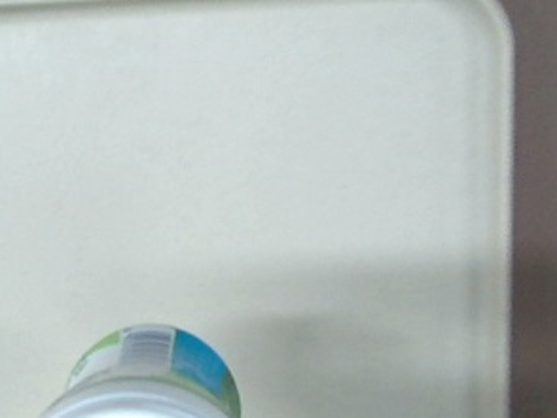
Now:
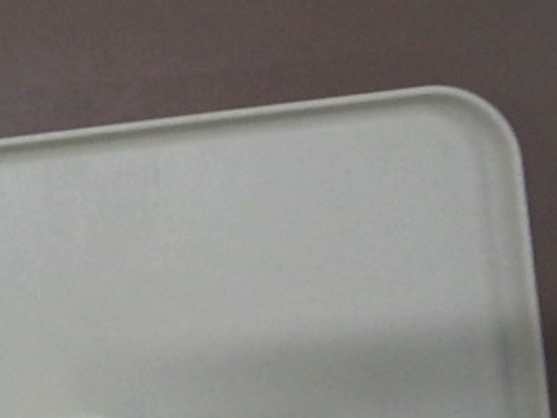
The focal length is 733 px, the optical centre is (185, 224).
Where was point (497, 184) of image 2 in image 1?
[486, 74]
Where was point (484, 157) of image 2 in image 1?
[476, 47]
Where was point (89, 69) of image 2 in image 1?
out of view
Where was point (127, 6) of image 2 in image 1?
out of view
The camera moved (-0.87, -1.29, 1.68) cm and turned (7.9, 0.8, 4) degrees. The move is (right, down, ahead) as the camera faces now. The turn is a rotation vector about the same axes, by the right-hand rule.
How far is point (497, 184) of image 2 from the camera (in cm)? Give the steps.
In image 1: (486, 74)
Lens distortion: small
With the camera's turn undone = (486, 74) rotated by (-7.9, -0.8, -4) degrees = (461, 158)
Disparity in x = 461 - 497 = -36 px
Pixels from centre = 461 - 185 = 276 px
Depth = (focal length × move right - pixels from centre × move ahead) / disparity = (733 × (-0.87) - 276 × 1.68) / (-36) = (-637.71 - 463.68) / (-36) = -1101.39 / (-36) = 30.6 cm
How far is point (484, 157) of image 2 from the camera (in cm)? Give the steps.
In image 1: (476, 47)
Lens distortion: small
With the camera's turn undone = (476, 47) rotated by (-7.9, -0.8, -4) degrees = (448, 133)
Disparity in x = 448 - 484 = -36 px
Pixels from centre = 448 - 185 = 263 px
Depth = (focal length × move right - pixels from centre × move ahead) / disparity = (733 × (-0.87) - 263 × 1.68) / (-36) = (-637.71 - 441.84) / (-36) = -1079.55 / (-36) = 30.0 cm
